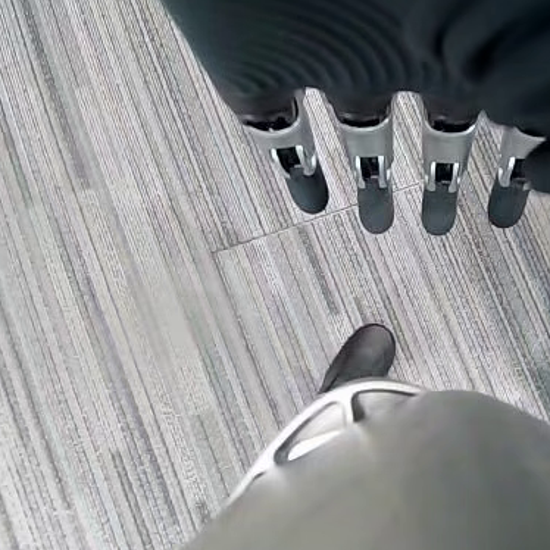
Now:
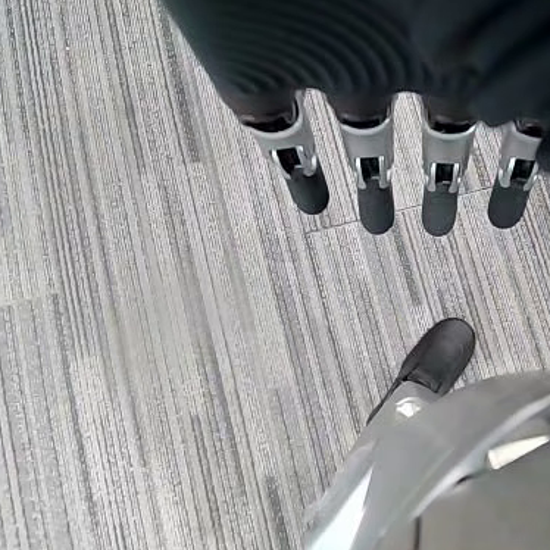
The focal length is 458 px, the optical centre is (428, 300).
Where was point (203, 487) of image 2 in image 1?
[133, 521]
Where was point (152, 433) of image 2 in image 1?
[72, 474]
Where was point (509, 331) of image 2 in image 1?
[427, 330]
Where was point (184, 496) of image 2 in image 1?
[114, 533]
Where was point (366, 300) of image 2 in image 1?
[283, 315]
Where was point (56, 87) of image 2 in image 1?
out of view
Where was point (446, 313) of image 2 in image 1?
[365, 320]
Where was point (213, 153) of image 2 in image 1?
[104, 178]
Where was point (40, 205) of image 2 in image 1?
out of view
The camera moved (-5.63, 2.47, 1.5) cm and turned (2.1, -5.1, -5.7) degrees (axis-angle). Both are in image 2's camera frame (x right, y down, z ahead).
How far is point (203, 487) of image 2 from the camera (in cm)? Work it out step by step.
Same point in image 1: (133, 521)
Lens distortion: small
Corrected for the turn = (133, 521) rotated by (-2.1, 5.1, 5.7) degrees = (163, 502)
Parallax in x = 163 - 203 = -40 px
Pixels from centre = 163 - 428 = -265 px
Depth = (focal length * move right - pixels from centre * move ahead) / parallax = (458 * (-5.63) - (-265) * 1.5) / (-40) = (-2578.54 - (-397.5)) / (-40) = -2181.04 / (-40) = 54.5 cm
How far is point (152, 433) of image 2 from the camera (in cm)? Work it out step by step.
Same point in image 1: (72, 474)
Lens distortion: small
Corrected for the turn = (72, 474) rotated by (-2.1, 5.1, 5.7) degrees = (114, 449)
Parallax in x = 114 - 152 = -38 px
Pixels from centre = 114 - 428 = -314 px
Depth = (focal length * move right - pixels from centre * move ahead) / parallax = (458 * (-5.63) - (-314) * 1.5) / (-38) = (-2578.54 - (-471)) / (-38) = -2107.54 / (-38) = 55.5 cm
